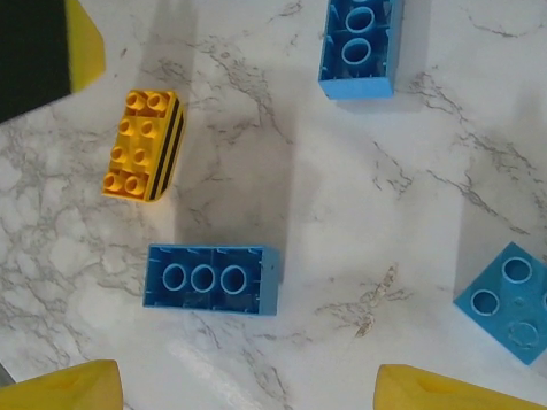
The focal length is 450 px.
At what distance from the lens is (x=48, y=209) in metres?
0.29

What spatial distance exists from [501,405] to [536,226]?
135 millimetres

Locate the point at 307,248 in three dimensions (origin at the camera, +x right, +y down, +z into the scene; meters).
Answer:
(0.016, 0.021, 0.219)

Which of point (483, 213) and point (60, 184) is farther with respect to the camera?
point (60, 184)

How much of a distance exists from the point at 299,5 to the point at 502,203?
14.8cm

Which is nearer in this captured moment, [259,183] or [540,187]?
[540,187]

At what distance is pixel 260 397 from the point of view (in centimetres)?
21.0

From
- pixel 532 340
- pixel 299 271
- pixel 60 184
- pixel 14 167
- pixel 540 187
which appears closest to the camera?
pixel 532 340

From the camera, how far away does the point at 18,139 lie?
0.31m

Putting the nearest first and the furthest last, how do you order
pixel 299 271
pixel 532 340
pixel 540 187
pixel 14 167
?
1. pixel 532 340
2. pixel 540 187
3. pixel 299 271
4. pixel 14 167

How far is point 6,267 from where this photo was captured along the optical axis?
29.0 cm

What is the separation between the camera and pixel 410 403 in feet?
0.24

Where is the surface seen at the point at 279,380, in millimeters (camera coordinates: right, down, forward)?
(3, 82, 209)

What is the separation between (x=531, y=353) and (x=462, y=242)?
0.165 feet

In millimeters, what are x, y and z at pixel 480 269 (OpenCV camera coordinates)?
(85, 27, 190)

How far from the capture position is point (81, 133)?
291 millimetres

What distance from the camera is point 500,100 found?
0.663ft

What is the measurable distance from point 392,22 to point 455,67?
0.118ft

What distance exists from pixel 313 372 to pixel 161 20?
23.0 cm

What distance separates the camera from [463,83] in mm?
210

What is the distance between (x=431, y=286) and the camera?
0.20 meters

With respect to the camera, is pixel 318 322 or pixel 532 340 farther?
pixel 318 322

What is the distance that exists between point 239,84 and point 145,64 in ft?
0.24
